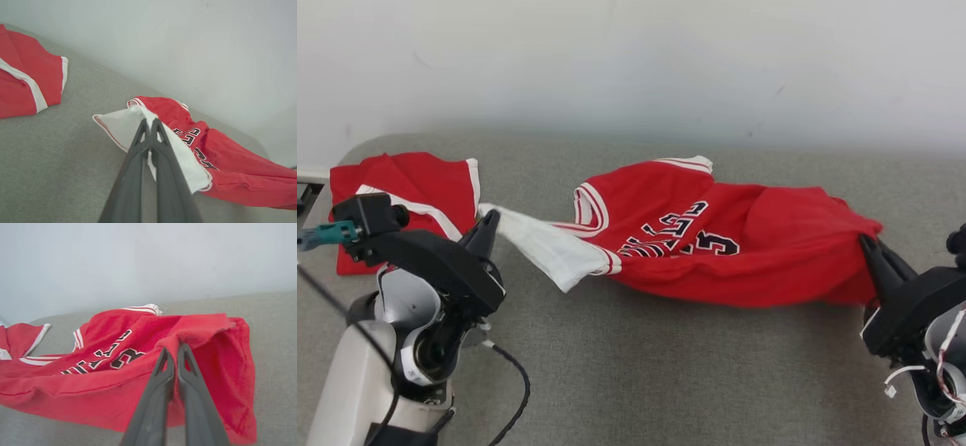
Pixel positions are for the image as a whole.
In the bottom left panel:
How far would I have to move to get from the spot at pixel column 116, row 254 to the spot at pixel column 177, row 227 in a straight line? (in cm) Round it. 20 centimeters.
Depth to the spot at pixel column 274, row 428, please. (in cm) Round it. 18 centimeters.
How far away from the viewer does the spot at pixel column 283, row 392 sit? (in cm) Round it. 20 centimeters.
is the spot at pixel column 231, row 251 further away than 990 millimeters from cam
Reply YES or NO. NO.
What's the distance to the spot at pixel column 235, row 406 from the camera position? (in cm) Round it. 20 centimeters.
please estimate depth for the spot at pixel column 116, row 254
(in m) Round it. 0.54 meters.
